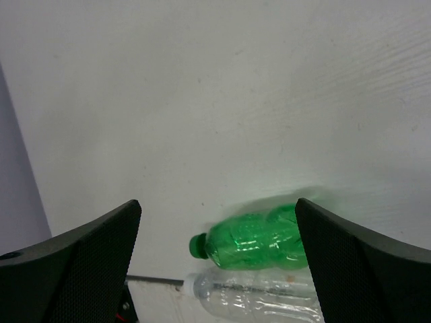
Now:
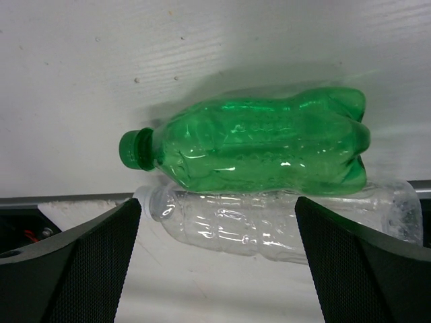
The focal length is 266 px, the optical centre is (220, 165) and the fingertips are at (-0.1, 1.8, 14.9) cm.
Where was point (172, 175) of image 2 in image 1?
[212, 259]
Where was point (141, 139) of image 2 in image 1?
[200, 239]
